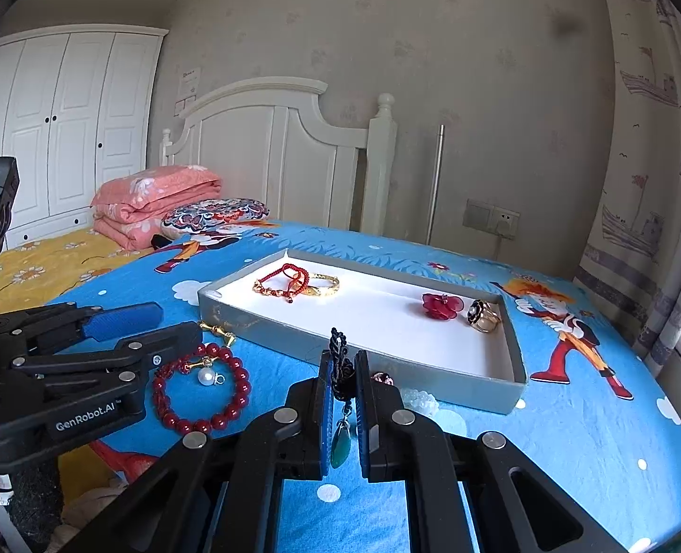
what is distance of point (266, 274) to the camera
That's 354 mm.
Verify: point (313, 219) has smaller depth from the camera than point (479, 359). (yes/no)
No.
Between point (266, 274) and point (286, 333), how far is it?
About 151 mm, straight-line.
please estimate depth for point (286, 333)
The camera is 219 mm from point (286, 333).
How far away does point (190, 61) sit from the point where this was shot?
Estimated at 1293 mm.
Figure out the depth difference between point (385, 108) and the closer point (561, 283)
Looks like 315 mm.
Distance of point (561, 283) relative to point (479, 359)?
I'd say 435 mm.
